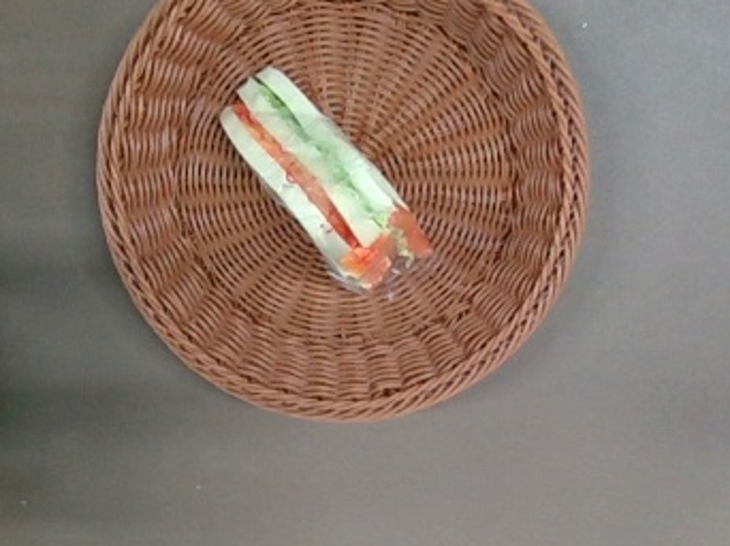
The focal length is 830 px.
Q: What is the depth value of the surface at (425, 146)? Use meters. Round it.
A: 0.54 m
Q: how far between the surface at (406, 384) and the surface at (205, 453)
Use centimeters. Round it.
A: 17 cm
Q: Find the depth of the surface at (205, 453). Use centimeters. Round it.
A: 60 cm
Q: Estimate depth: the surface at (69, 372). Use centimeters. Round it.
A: 59 cm
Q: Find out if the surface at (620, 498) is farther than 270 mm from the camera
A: Yes
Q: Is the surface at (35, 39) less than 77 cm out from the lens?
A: Yes
